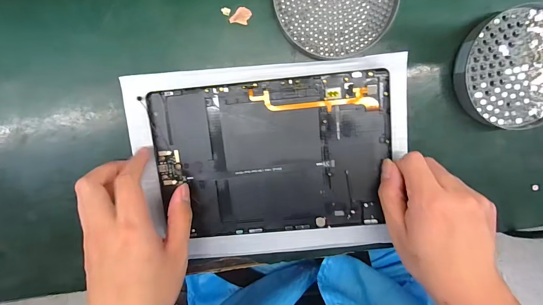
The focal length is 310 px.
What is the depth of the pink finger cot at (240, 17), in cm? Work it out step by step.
Endpoints: (230, 17), (251, 16)
True size ≈ 2.0 cm
Apparent size = √((251 − 230)² + (17 − 16)²) = 21 px
Distance from the camera = focal length × true size / apparent size = 310 × 2.0 / 21 = 29.5 cm
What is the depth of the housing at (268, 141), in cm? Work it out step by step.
Endpoints: (155, 163), (390, 144)
True size ≈ 24.0 cm
Apparent size = √((390 − 155)² + (163 − 144)²) = 236 px
Distance from the camera = focal length × true size / apparent size = 310 × 24.0 / 236 = 31.5 cm
